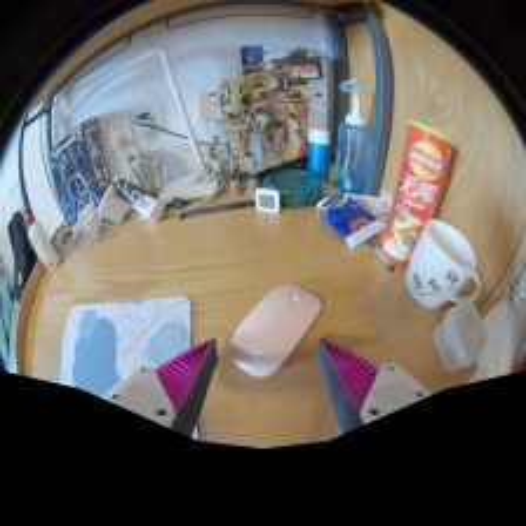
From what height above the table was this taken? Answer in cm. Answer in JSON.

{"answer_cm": 21.2}

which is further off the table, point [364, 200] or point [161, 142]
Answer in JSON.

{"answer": "point [161, 142]"}

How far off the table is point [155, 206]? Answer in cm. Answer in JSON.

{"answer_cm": 3.9}

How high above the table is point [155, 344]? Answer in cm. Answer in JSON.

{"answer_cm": 0.0}

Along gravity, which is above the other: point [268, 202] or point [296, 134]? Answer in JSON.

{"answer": "point [296, 134]"}

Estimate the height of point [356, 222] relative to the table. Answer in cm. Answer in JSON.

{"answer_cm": 2.2}

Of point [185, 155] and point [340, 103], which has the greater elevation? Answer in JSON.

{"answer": "point [340, 103]"}

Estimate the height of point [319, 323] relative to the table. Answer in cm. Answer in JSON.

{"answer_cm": 0.0}

